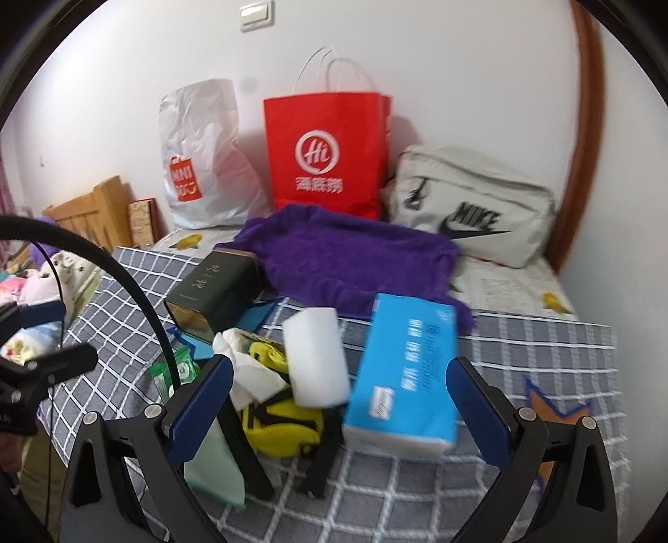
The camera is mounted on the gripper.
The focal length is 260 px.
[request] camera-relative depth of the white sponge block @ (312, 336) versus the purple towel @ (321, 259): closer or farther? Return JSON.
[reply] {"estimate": "closer"}
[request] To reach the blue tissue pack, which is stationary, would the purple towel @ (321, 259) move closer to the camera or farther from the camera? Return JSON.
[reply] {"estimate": "closer"}
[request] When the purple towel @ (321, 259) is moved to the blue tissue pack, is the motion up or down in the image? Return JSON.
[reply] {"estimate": "down"}
